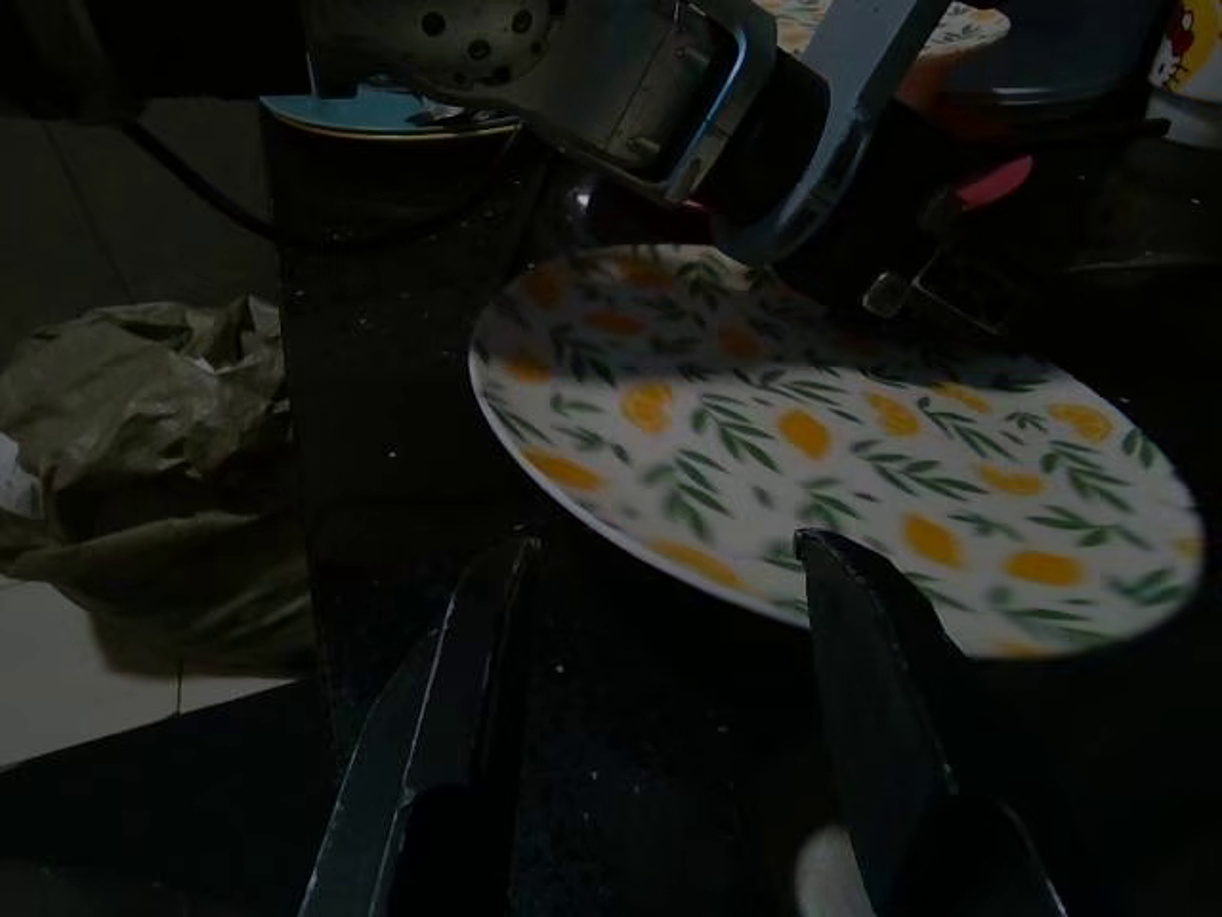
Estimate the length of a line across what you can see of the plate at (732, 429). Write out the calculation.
Physical span ≈ 18.5 cm
Opposite edges: (471, 341), (1194, 586)
Span in pixels = sqrt((1194 - 471)^2 + (586 - 341)^2) = 763 px
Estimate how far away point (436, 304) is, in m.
0.302
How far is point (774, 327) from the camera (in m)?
0.262
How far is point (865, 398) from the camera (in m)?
0.236
